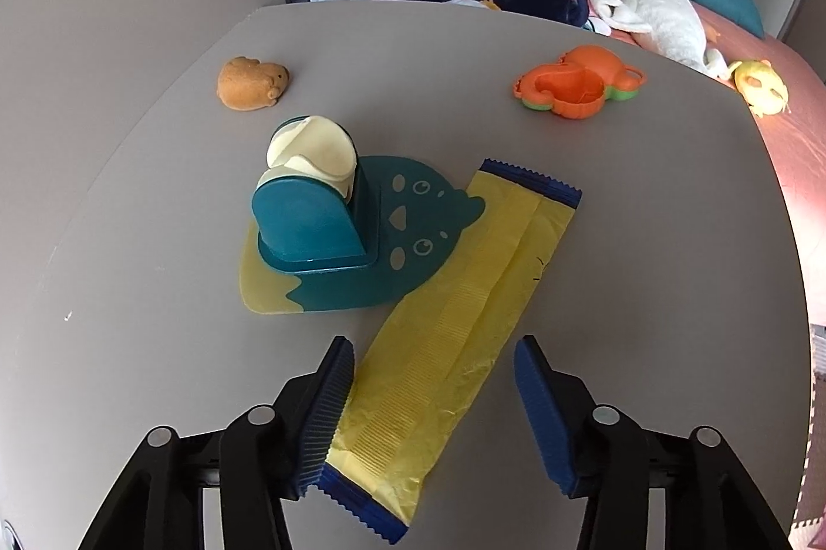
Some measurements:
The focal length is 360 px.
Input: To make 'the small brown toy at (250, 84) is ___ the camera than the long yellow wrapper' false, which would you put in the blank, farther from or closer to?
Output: Closer to.
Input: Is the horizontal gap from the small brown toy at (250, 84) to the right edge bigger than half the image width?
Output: Yes.
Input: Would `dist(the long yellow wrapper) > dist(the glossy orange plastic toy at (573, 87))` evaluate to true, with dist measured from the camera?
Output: No.
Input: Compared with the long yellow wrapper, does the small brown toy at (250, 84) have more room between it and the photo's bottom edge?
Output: Yes.
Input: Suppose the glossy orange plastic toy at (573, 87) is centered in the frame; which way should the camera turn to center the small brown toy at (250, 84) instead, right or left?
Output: Left.
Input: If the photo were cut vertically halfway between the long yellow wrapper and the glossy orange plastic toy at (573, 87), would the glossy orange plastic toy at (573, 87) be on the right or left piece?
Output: Right.
